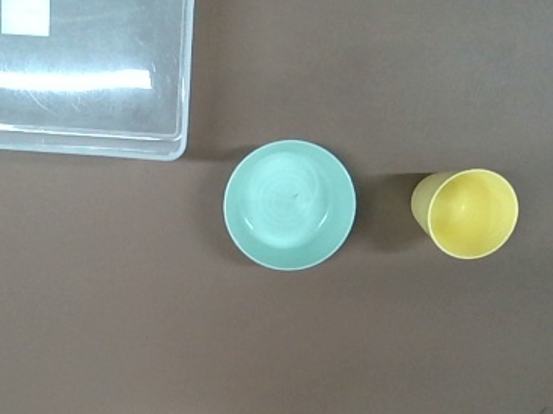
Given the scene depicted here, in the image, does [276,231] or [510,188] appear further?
[276,231]

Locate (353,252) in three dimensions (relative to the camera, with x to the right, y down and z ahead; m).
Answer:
(0.076, 0.046, 0.593)

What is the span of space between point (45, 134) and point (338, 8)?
0.983 feet

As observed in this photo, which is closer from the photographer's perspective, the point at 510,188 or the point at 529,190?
the point at 510,188

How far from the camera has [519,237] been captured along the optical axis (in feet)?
1.978

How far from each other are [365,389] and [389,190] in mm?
211

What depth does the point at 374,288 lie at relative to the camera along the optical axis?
60.0 cm

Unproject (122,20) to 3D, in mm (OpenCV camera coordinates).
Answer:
(-143, -173, 543)

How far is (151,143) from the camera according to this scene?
55.6 centimetres

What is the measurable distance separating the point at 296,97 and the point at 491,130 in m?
0.191

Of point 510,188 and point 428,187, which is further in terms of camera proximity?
point 428,187

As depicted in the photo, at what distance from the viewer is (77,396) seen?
0.594 meters

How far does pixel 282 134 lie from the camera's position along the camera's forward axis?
0.570 metres

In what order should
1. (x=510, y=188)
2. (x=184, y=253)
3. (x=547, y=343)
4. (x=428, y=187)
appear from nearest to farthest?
(x=510, y=188), (x=428, y=187), (x=184, y=253), (x=547, y=343)

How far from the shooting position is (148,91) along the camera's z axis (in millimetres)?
554

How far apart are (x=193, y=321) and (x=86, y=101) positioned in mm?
242

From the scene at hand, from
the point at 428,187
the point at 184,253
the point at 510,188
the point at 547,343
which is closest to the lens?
the point at 510,188

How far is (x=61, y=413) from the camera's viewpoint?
0.595m

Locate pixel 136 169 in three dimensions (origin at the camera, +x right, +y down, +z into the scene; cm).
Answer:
(-13.7, -3.7, 56.4)

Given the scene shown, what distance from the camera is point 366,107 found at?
572 millimetres

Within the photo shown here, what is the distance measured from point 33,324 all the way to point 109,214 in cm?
14.3

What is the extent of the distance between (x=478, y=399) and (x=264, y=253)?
0.284m

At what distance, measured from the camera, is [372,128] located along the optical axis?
1.890 feet
